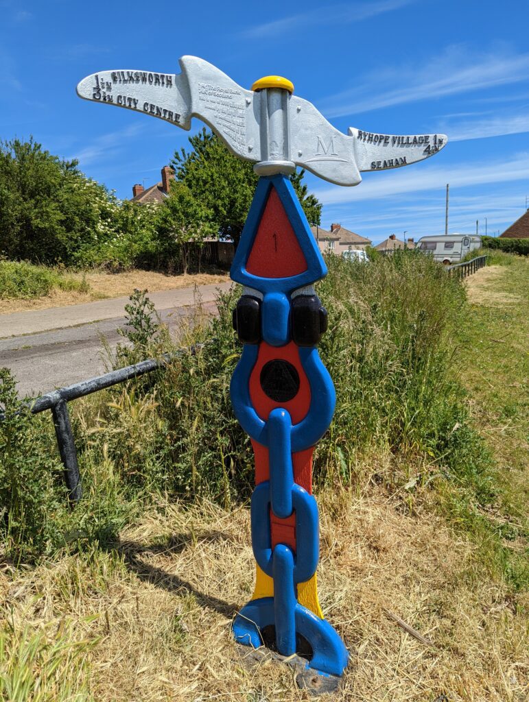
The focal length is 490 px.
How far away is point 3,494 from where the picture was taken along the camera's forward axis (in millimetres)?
2420

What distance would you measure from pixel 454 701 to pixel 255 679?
0.78m

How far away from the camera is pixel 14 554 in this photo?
246 centimetres

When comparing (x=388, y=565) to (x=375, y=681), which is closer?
(x=375, y=681)

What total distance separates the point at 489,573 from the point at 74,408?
288 cm

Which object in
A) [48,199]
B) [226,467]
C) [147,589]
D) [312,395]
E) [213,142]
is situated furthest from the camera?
[213,142]

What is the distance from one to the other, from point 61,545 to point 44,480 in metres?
0.35

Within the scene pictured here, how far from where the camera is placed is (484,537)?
2.88m

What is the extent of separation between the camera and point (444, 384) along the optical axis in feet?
14.1

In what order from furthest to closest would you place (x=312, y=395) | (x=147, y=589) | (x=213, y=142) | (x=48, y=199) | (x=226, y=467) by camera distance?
(x=213, y=142) → (x=48, y=199) → (x=226, y=467) → (x=147, y=589) → (x=312, y=395)

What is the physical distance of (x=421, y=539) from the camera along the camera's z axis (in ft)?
9.39

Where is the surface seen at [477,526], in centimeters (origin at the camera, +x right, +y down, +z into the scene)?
(128, 105, 296)

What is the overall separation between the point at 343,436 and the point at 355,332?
2.92 ft

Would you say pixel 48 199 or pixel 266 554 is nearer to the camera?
pixel 266 554

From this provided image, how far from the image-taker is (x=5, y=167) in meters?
16.1

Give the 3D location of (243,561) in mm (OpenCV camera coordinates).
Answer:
(-115, 1139, 2678)

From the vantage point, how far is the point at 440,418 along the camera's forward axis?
385 centimetres

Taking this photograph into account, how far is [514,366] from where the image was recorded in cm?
652

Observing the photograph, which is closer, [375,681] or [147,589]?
[375,681]

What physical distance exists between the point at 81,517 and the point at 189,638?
88 centimetres

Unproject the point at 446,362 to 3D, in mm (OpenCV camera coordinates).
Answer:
(1796, 112, 4887)

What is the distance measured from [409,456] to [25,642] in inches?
103

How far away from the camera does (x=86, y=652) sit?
202 centimetres
